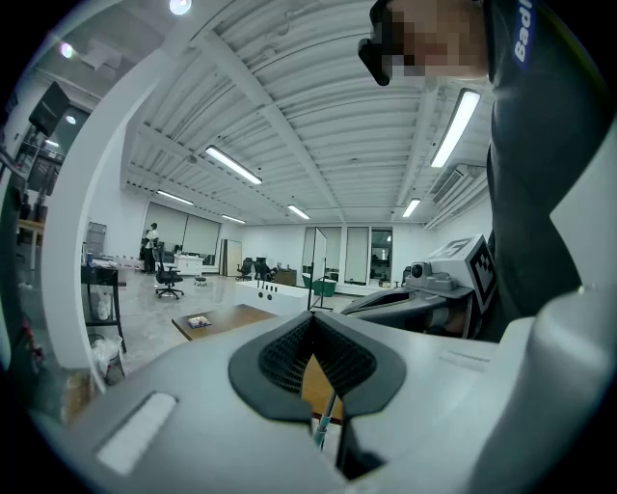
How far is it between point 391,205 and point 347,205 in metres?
1.270

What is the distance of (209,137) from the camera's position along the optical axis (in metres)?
1.717

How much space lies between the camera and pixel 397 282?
4050 mm

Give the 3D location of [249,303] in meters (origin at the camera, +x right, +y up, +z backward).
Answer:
(-1.155, -1.161, -2.486)

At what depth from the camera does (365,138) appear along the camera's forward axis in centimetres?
171.5

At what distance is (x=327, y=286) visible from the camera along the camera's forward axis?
449.3 centimetres

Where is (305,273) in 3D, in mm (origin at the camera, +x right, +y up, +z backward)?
(-193, -1088, -4872)

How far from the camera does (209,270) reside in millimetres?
5144

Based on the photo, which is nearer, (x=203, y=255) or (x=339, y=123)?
(x=339, y=123)

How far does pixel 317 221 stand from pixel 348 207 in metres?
1.319

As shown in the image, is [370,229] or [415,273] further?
[370,229]

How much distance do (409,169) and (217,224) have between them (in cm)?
625.1

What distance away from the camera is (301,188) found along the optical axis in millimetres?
3435

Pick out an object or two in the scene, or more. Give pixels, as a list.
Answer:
- mop handle (325, 420)

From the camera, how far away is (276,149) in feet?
6.869

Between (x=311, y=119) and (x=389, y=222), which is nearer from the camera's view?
(x=311, y=119)

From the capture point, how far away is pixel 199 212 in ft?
15.420

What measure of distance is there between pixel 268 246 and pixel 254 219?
1.157 metres
